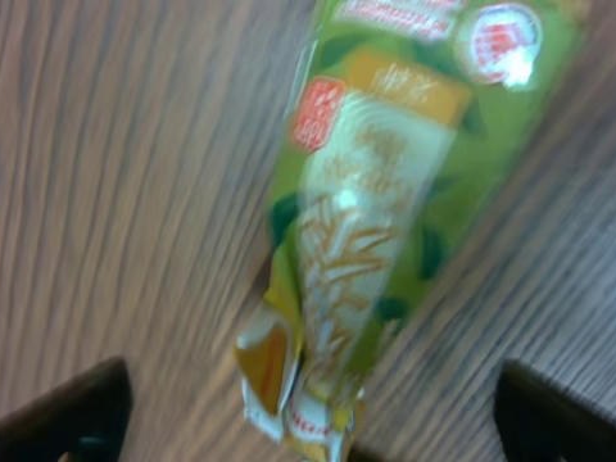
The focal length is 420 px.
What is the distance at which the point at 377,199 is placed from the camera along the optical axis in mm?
87

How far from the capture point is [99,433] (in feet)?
0.27

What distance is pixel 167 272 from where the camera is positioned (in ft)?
0.54

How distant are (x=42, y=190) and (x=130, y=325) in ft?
0.22

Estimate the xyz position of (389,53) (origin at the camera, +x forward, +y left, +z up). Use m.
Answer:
(0.085, -0.017, 0.036)

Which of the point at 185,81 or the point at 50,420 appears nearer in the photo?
the point at 50,420

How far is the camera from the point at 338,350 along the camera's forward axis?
0.10m

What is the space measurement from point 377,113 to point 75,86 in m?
0.13

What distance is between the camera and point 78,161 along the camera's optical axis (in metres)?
0.16

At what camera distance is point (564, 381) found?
14.1 centimetres

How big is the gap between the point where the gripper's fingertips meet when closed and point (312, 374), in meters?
0.01

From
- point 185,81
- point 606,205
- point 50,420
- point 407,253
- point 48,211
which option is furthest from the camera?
point 48,211

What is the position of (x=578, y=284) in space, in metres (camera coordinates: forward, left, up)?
(0.132, -0.087, -0.017)

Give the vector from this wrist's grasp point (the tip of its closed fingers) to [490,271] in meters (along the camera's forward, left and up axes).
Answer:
(0.042, -0.060, 0.021)

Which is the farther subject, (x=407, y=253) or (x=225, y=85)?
(x=225, y=85)

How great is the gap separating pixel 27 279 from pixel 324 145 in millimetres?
163

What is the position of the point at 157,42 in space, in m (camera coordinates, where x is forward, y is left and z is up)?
(0.144, 0.052, 0.066)

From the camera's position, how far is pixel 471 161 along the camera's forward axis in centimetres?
8.5

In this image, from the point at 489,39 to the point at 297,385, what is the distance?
9.3 centimetres

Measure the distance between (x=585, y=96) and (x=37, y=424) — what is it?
151mm

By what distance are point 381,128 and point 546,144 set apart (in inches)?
2.71

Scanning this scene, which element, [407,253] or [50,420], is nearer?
[50,420]

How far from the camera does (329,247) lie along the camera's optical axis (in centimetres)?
9.1

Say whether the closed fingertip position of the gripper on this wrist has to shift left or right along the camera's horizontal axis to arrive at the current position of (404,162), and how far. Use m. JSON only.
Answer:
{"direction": "right", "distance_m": 0.020}

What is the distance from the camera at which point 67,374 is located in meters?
0.19

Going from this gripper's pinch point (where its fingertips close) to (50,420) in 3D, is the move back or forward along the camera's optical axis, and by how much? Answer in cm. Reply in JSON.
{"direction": "back", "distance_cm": 2.7}

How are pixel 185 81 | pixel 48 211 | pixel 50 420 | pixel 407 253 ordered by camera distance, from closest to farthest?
pixel 50 420 < pixel 407 253 < pixel 185 81 < pixel 48 211
